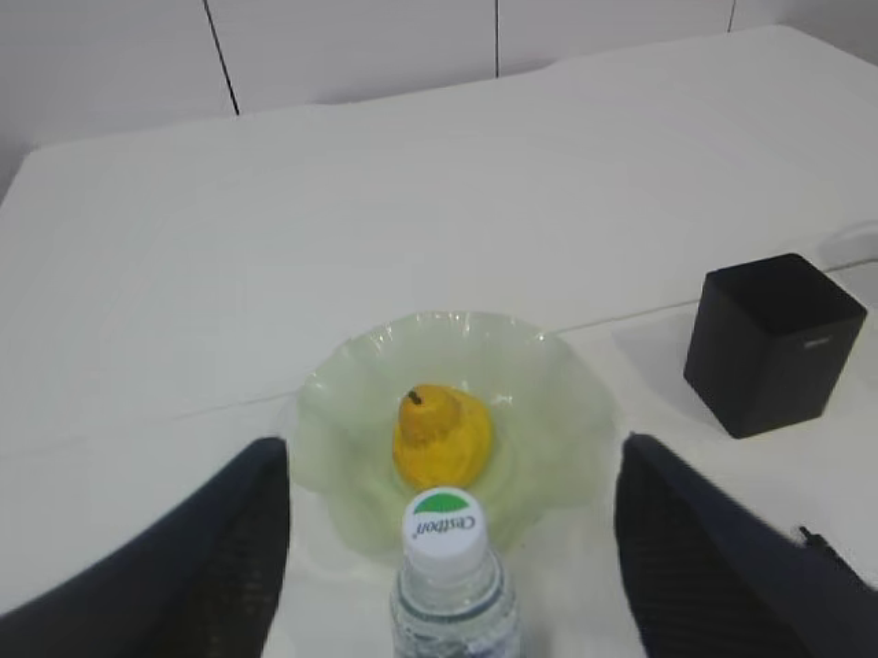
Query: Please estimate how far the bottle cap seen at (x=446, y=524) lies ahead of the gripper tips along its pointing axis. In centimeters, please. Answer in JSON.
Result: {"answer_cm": 10.5}
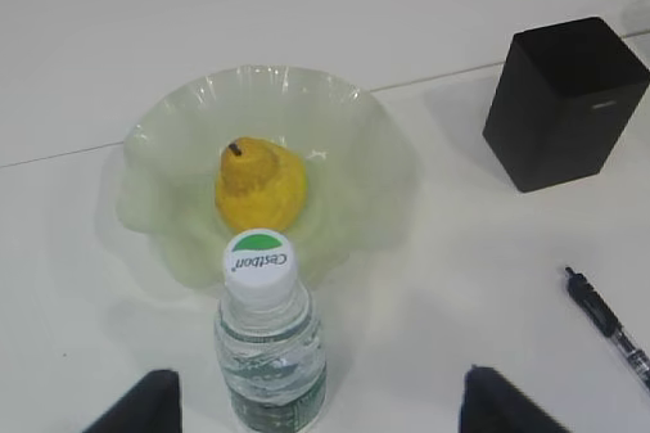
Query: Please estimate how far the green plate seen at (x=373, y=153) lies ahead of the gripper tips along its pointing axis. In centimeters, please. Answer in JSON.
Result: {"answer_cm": 38.2}
